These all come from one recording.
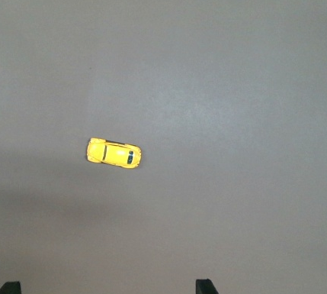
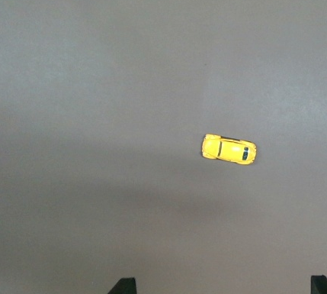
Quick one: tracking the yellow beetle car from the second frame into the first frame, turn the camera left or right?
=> left
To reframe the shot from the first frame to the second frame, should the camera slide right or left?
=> left
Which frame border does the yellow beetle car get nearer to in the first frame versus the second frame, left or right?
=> left
